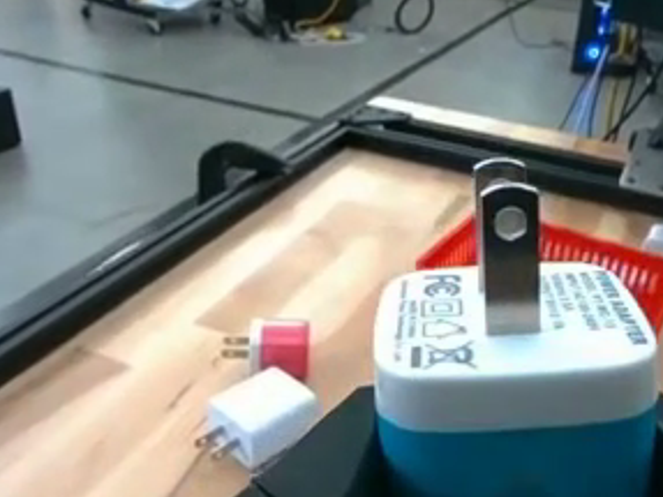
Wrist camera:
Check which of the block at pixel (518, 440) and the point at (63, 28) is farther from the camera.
the point at (63, 28)
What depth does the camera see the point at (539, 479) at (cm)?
8.1 cm
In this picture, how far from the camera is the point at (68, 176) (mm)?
2675 mm
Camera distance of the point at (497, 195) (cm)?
8.6 cm
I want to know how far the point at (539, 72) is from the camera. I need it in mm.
3703 mm
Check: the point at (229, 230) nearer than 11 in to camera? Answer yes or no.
no
